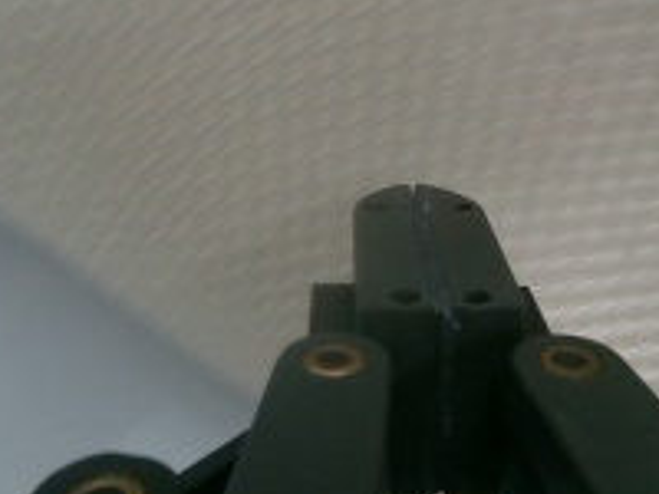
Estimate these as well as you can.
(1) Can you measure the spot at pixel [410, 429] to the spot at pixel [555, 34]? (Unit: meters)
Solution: 0.055 m
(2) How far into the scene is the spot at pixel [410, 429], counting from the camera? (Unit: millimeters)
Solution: 81 mm
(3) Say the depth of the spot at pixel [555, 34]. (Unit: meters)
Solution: 0.095 m
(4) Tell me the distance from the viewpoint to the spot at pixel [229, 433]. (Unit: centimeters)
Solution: 15.5 cm
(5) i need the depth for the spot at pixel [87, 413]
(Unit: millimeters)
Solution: 152 mm
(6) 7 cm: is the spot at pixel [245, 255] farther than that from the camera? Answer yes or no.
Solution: yes
